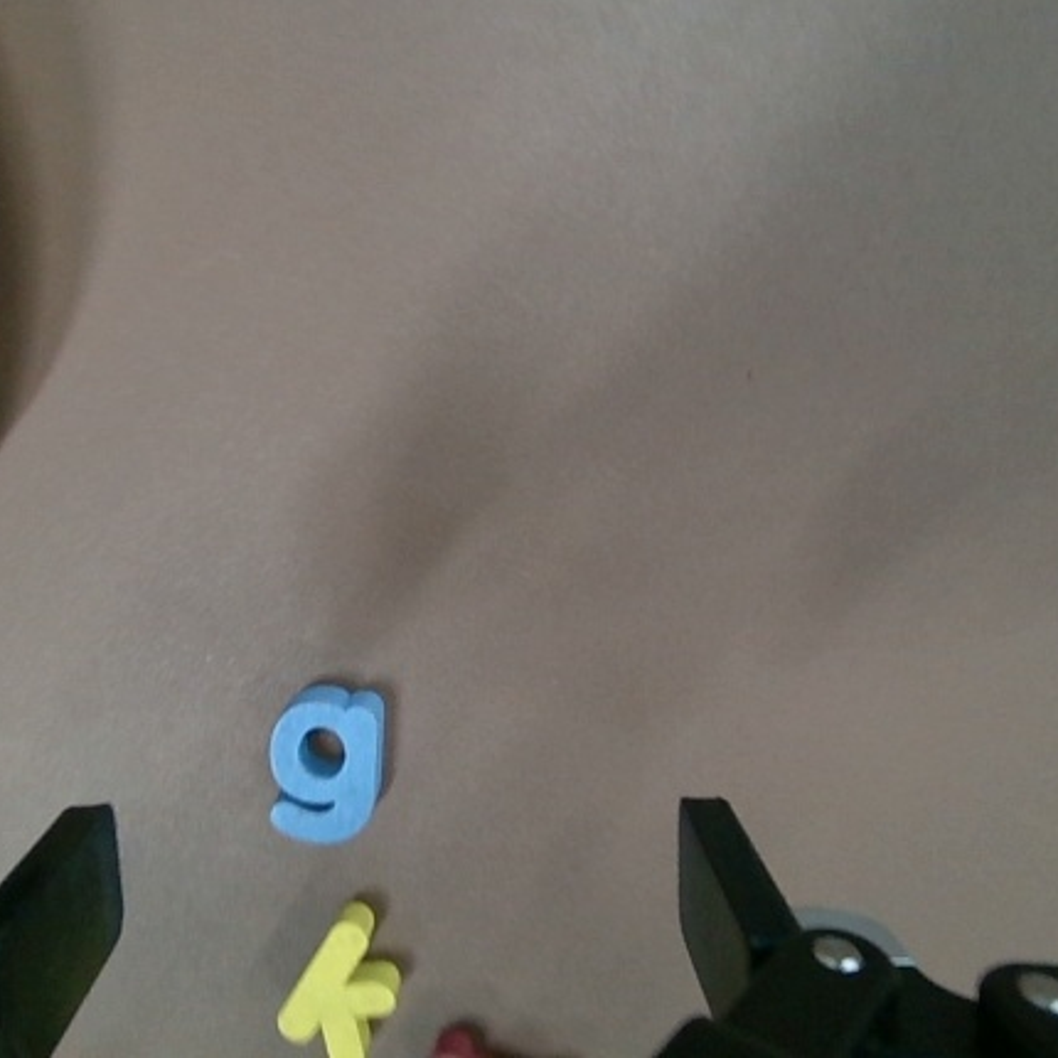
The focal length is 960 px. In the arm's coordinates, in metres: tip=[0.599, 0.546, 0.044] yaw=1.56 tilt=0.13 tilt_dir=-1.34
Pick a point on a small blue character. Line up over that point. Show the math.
Small blue character: pixel (326, 744)
Spot straight below the gripper: (435, 718)
Offset right in the image ≈ -0.025 m
Offset up in the image ≈ -0.006 m
Image right, in the arm's axes = (cos(yaw), sin(yaw)) = (cos(1.56), sin(1.56)) = (0.011, 1.000)
Image up, in the arm's axes = (-sin(yaw), cos(yaw)) = (-1.000, 0.011)
Move = offset right * image right + offset up * image up = -0.025 * (0.011, 1.000) + (-0.006) * (-1.000, 0.011) = (0.006, -0.025) m
Goal = tip + move = (0.599, 0.546) + (0.006, -0.025) = (0.605, 0.521) m
Distance to move = sqrt(0.006^2 + (-0.025)^2) = 0.026 m
Lined up before the move (within 0.02 m)? 0.026 >= 0.02, so no
